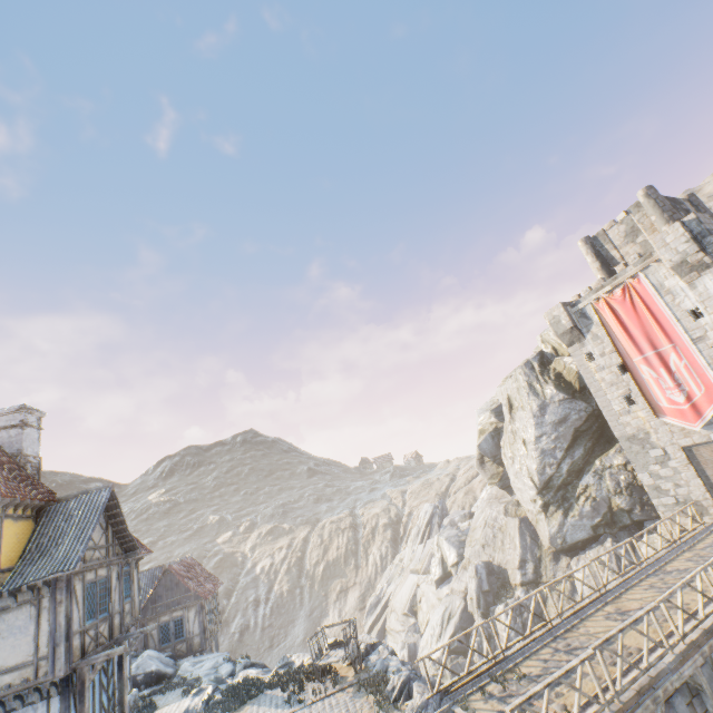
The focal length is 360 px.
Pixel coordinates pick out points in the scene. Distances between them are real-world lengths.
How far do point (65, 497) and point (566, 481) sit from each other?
3034cm

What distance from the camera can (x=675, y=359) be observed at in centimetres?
1956

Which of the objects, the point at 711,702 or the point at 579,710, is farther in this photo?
the point at 711,702

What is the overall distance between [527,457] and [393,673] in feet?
66.6

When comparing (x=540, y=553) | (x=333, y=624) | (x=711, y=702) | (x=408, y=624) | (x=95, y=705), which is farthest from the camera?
(x=408, y=624)

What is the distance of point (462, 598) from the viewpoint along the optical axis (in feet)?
106

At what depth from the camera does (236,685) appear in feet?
53.2

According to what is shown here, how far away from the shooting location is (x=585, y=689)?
32.1 feet

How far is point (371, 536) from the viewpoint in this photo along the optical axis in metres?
58.6

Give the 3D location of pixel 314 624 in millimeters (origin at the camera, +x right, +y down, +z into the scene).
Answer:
(-5281, 33867, 45062)

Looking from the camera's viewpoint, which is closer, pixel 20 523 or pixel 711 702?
pixel 711 702

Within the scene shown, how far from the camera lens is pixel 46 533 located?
45.5 feet

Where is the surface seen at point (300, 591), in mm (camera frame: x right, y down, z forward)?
(-8147, 33960, 51625)

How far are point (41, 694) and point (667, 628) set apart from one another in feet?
66.7

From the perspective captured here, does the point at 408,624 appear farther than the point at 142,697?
Yes

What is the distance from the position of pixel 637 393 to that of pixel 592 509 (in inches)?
362

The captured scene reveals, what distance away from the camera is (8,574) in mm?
12414

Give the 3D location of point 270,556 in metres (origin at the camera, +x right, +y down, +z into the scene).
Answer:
(-15.02, 34.80, 62.03)

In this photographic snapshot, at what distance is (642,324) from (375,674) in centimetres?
2253

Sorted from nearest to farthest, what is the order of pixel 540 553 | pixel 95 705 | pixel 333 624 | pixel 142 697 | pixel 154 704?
pixel 95 705 < pixel 333 624 < pixel 154 704 < pixel 142 697 < pixel 540 553

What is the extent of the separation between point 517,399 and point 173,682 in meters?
30.5

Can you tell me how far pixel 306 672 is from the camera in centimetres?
1591

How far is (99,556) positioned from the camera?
14828 millimetres
